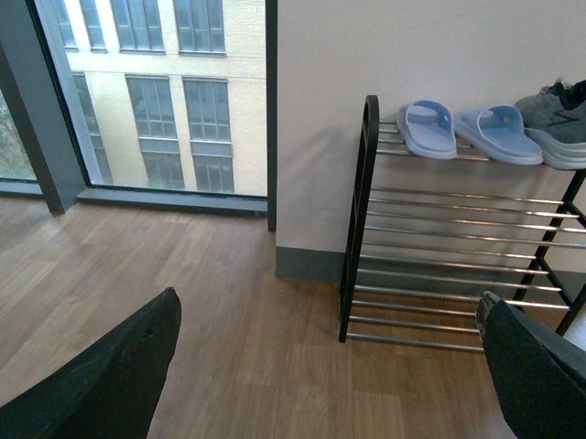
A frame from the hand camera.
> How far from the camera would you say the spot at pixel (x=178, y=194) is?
1530 mm
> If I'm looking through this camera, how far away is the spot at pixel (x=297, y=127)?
852 mm
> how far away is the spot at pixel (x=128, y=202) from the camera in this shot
1478 mm
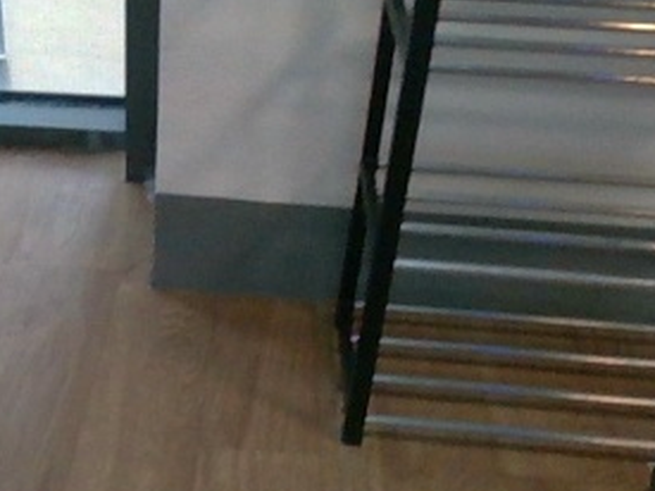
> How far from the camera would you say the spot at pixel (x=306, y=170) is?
958 mm
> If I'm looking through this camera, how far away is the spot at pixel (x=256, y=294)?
1025 mm
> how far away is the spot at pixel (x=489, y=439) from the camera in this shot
859 mm
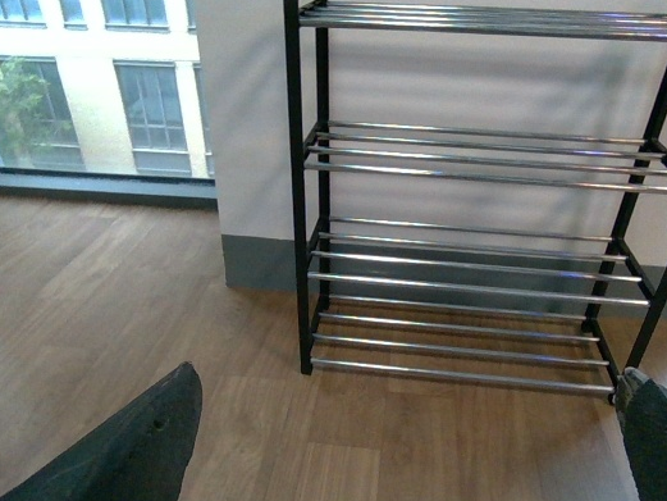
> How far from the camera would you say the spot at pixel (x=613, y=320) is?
895 mm
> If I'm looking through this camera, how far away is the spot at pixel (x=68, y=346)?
880 mm
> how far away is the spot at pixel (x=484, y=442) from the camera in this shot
685 mm
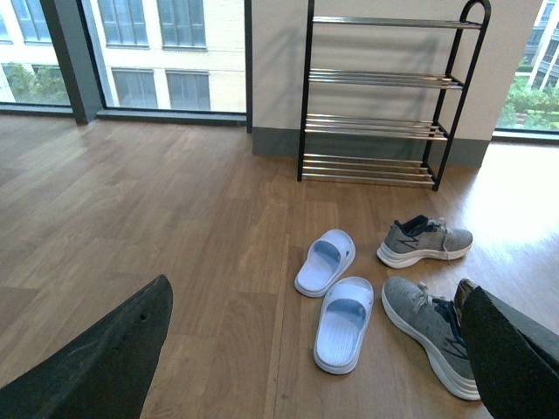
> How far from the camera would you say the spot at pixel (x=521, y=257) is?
898 mm
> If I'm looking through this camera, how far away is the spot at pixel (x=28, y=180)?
1245 mm
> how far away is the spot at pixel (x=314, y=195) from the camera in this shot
1156 mm
